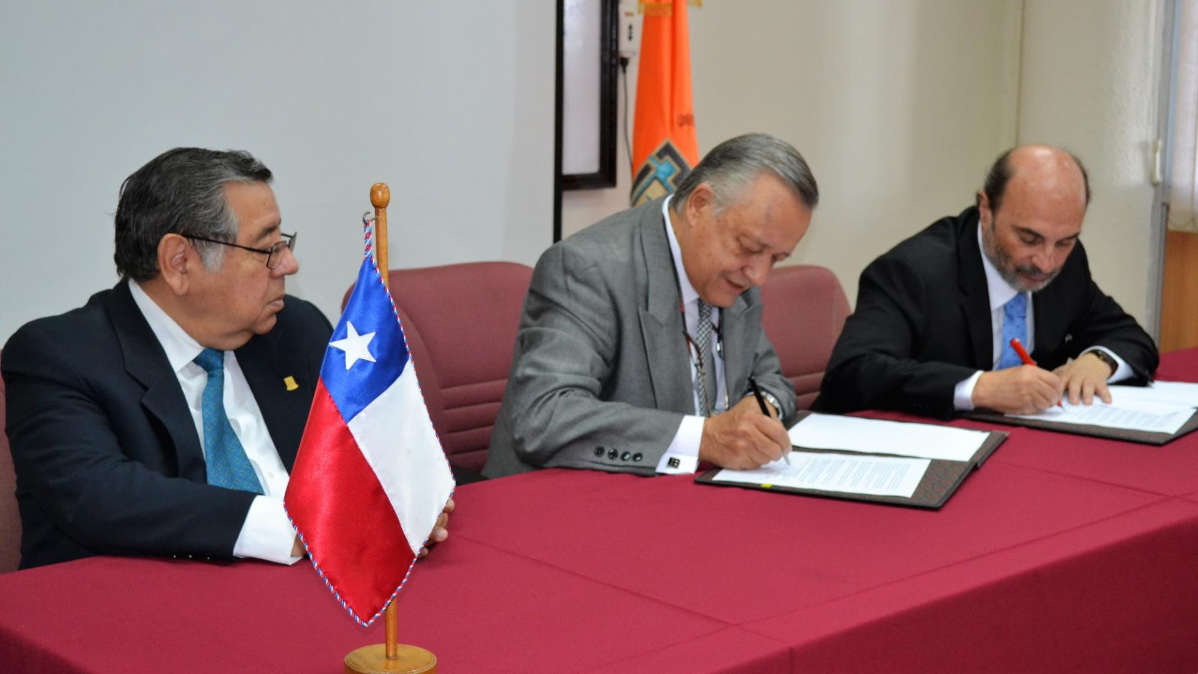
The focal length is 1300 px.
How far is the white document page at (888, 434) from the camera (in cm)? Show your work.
Endpoints: (789, 429), (981, 447)
Real size ≈ 36.3 cm
Size in pixels = √((981 − 789)² + (447 − 429)²) = 193 px
Depth = focal length × real size ÷ size in pixels = 1300 × 36.3 ÷ 193 = 244.5 cm
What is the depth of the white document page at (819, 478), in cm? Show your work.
Endpoints: (717, 471), (919, 484)
Real size ≈ 33.6 cm
Size in pixels = √((919 − 717)² + (484 − 471)²) = 202 px
Depth = focal length × real size ÷ size in pixels = 1300 × 33.6 ÷ 202 = 216.2 cm
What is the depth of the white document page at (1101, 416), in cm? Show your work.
Endpoints: (1008, 415), (1176, 432)
Real size ≈ 34.8 cm
Size in pixels = √((1176 − 1008)² + (432 − 415)²) = 169 px
Depth = focal length × real size ÷ size in pixels = 1300 × 34.8 ÷ 169 = 267.7 cm
